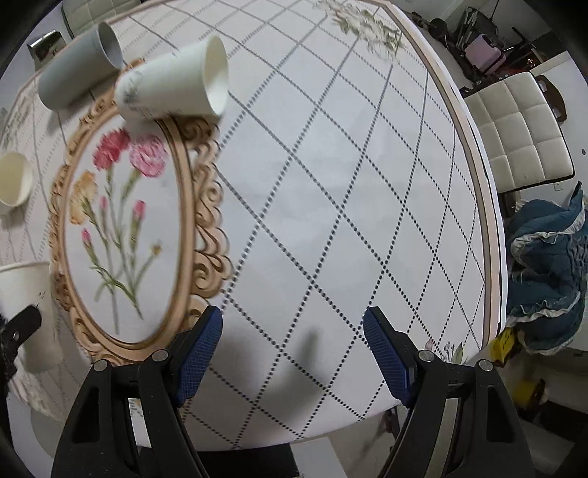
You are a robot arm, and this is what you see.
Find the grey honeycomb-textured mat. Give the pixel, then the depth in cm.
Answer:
grey honeycomb-textured mat not found
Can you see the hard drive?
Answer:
nope
